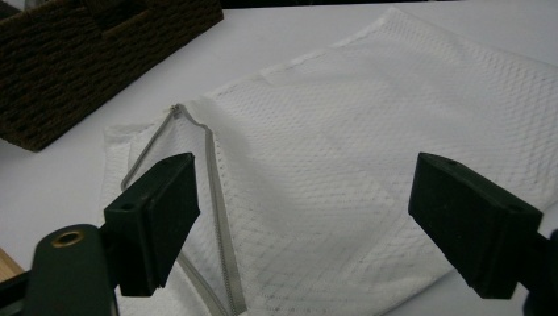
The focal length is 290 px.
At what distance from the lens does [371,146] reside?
0.221 m

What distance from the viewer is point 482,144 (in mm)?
202

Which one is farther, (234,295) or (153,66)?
(153,66)

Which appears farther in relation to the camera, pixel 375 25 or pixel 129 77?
pixel 129 77

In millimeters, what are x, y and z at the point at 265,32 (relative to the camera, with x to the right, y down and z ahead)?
(-20, -191, 434)

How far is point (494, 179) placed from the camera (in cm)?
18.1

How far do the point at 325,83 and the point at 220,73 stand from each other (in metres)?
0.148

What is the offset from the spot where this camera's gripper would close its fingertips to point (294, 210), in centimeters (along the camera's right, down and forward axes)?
(0.2, 2.9, 8.2)

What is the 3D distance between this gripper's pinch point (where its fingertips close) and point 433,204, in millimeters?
47

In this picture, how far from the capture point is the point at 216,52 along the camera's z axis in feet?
1.379

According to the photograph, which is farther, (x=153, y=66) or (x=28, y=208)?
(x=153, y=66)

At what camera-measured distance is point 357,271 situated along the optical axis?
0.158 m

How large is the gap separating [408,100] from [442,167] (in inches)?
7.31

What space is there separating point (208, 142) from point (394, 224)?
13.0 centimetres

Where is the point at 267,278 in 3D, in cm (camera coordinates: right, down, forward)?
(-0.6, 6.4, 15.2)

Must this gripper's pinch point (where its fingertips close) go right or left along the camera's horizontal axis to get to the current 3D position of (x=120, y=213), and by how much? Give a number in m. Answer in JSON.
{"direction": "left", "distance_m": 0.045}

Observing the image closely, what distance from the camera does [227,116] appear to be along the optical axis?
296mm

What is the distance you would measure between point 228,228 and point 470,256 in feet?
0.386

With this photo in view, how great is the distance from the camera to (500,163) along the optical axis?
18.8 centimetres

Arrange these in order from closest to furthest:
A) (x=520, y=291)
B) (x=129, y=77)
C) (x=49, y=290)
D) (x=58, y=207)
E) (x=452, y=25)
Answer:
(x=49, y=290)
(x=520, y=291)
(x=58, y=207)
(x=452, y=25)
(x=129, y=77)

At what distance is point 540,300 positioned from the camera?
6.1cm

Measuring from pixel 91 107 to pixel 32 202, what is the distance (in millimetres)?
141

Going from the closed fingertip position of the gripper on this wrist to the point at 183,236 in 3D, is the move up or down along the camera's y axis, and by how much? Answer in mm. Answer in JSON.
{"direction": "down", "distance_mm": 18}

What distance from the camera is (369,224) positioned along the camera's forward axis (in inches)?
6.94

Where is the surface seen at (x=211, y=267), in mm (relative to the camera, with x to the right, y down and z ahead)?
(-42, 69, 177)

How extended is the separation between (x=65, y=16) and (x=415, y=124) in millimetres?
383

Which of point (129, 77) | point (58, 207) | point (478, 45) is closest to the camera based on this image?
point (58, 207)
